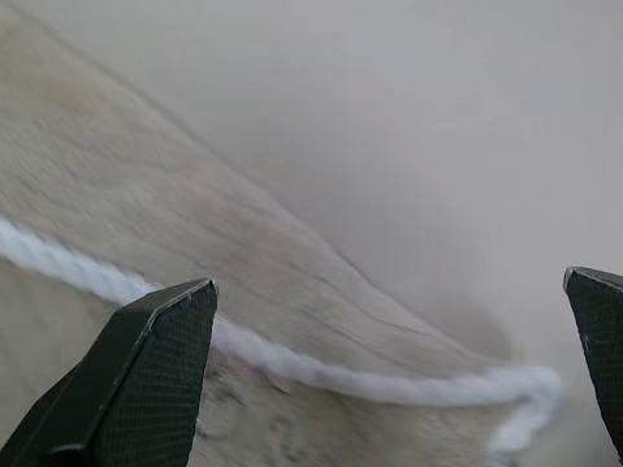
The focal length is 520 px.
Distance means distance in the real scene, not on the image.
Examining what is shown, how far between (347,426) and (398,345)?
2.8 cm

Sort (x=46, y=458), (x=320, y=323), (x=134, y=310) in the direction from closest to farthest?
(x=46, y=458)
(x=134, y=310)
(x=320, y=323)

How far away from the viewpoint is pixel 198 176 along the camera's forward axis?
0.593 ft

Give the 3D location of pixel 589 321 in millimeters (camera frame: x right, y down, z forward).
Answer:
(51, 16, 89)

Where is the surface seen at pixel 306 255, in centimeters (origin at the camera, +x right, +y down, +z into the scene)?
(-0.1, 0.7, 16.4)

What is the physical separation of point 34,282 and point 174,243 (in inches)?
1.59

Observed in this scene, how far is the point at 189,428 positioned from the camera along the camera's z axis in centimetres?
8.6

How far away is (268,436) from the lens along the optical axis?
5.23 inches

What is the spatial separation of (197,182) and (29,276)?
0.058 m

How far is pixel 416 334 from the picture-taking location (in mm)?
150

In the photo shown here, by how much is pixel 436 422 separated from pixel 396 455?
0.015 meters

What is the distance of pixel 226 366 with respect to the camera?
0.141m

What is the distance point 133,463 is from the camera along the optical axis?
65mm

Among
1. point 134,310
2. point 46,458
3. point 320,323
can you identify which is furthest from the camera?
point 320,323

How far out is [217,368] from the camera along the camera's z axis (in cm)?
14.1

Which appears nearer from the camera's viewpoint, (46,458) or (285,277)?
(46,458)

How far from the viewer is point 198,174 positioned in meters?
0.181

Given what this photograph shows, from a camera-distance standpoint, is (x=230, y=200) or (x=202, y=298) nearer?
(x=202, y=298)

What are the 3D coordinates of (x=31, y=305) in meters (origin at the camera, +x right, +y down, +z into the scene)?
(-0.078, 0.020, 0.149)

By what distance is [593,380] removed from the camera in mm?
88

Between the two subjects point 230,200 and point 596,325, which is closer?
point 596,325

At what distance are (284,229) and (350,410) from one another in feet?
0.204
